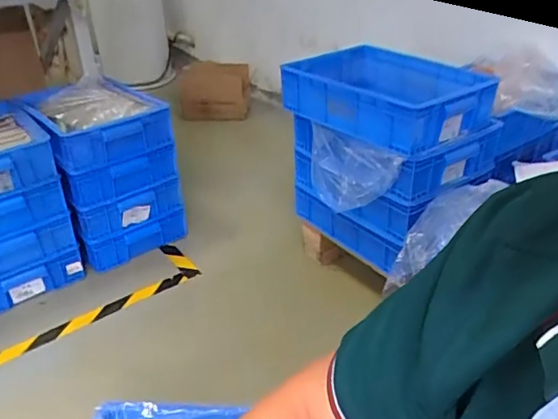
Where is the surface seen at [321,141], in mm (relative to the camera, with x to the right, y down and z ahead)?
(97, -156, 1190)

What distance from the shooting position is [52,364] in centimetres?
123.8

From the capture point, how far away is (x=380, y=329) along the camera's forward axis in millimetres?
344

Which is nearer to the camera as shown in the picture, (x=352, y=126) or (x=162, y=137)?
(x=352, y=126)

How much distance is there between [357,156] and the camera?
3.612 feet

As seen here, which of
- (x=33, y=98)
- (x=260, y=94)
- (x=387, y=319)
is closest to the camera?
(x=387, y=319)

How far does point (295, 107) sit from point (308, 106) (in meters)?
0.033

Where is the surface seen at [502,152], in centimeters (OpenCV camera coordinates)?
(54.1, -13.8, 126.5)

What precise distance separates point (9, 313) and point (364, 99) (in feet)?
3.303

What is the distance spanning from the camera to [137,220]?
1.467 m

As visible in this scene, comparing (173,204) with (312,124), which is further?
(173,204)

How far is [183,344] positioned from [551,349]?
1536 millimetres

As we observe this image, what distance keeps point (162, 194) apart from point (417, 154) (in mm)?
760

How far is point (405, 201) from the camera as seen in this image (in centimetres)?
108.8

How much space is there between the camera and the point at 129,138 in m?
1.332

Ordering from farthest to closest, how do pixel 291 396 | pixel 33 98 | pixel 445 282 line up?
pixel 33 98 > pixel 291 396 > pixel 445 282

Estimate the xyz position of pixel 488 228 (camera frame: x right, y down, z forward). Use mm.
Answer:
(112, 10, 281)

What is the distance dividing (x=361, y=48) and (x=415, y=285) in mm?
1108

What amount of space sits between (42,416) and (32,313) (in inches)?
9.96

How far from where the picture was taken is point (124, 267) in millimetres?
1452

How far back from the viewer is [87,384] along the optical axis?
51.29 inches

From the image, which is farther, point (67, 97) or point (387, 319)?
point (67, 97)

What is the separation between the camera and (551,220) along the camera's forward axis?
9.98 inches
